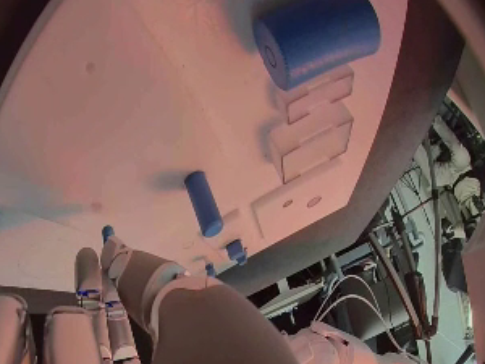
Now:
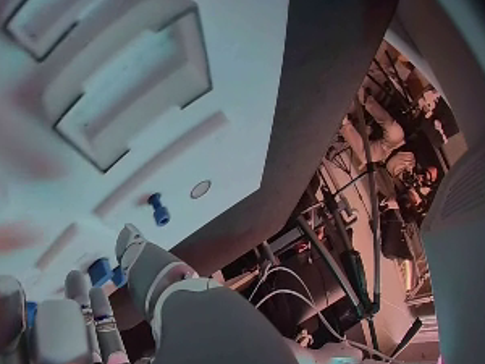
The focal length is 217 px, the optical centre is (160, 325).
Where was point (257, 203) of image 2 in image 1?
[340, 217]
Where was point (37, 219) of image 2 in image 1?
[223, 197]
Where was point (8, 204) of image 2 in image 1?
[216, 181]
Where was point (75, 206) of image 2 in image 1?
[245, 195]
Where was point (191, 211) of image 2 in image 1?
[301, 215]
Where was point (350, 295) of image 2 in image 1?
[411, 315]
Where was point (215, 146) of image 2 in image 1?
[330, 174]
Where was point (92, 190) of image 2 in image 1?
[259, 187]
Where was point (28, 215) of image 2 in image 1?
[220, 193]
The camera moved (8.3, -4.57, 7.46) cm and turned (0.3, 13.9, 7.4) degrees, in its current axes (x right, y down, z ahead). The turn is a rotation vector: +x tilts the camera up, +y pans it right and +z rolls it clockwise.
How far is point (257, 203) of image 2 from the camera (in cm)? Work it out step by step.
Match in image 1: (340, 217)
Lens distortion: too large to triangulate
Estimated depth ≈ 31.3 cm
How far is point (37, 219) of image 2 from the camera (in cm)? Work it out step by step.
Match in image 1: (223, 197)
Lens distortion: too large to triangulate
Estimated depth ≈ 12.7 cm
